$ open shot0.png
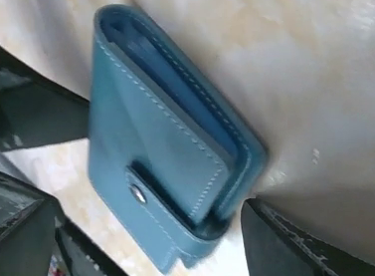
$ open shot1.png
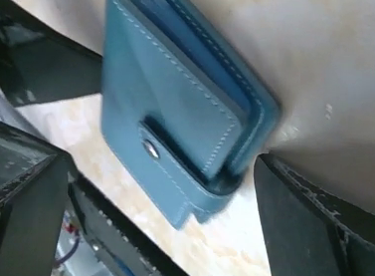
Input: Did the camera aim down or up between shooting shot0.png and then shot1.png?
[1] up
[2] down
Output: 2
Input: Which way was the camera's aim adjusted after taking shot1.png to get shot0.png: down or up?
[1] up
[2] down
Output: 1
